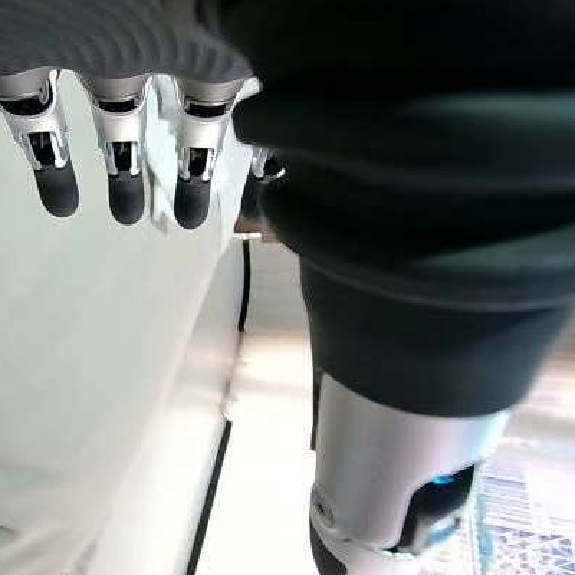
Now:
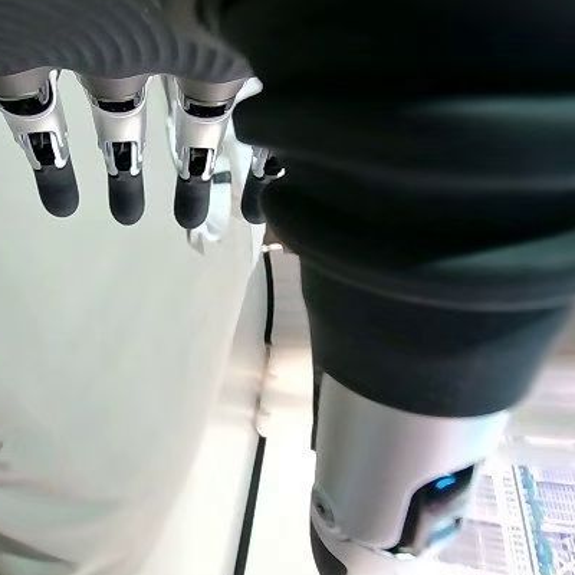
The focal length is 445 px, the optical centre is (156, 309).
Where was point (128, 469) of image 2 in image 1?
[73, 442]
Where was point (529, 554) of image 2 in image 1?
[471, 545]
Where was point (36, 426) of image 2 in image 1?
out of view
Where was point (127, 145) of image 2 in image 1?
on the gripper
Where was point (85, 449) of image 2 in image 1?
[28, 420]
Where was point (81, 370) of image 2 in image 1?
[25, 342]
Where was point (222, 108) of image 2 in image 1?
on the gripper
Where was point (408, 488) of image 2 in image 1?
on the gripper
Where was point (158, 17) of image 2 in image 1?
on the gripper
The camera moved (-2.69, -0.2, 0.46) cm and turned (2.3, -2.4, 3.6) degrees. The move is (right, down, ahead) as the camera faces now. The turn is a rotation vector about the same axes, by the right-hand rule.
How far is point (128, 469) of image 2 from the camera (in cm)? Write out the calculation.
Match in image 1: (73, 442)
Lens distortion: small
With the camera's turn undone = (73, 442) rotated by (-2.3, 2.4, -3.6) degrees = (100, 465)
Disparity in x = 100 - 128 = -28 px
Pixels from centre = 100 - 156 = -56 px
Depth = (focal length · move right - pixels from centre · move ahead) / disparity = (445 · (-2.69) - (-56) · 0.46) / (-28) = (-1197.05 - (-25.76)) / (-28) = -1171.29 / (-28) = 41.8 cm
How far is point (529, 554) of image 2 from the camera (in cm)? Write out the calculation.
Match in image 1: (471, 545)
Lens distortion: small
With the camera's turn undone = (471, 545) rotated by (-2.3, 2.4, -3.6) degrees = (523, 554)
Disparity in x = 523 - 529 = -6 px, too small to triangulate
Estimated depth ≈ 166.8 cm
